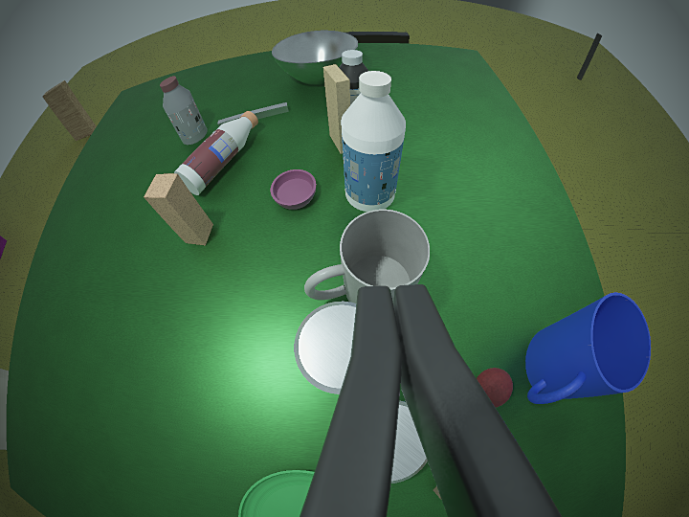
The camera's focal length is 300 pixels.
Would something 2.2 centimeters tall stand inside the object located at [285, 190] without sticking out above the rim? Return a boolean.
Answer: False
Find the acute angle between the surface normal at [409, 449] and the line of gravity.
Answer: 0°.
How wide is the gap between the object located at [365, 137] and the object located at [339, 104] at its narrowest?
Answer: 5.0 centimeters.
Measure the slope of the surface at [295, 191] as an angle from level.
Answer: 0°.
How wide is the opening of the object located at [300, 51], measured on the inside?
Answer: 16.3 centimeters.
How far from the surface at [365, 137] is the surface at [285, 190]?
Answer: 16.5 centimeters.
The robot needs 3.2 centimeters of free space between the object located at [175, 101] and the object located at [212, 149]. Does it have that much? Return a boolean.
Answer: True
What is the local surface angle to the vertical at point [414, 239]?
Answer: 0°.
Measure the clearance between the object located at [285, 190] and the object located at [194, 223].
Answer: 9.1 centimeters.
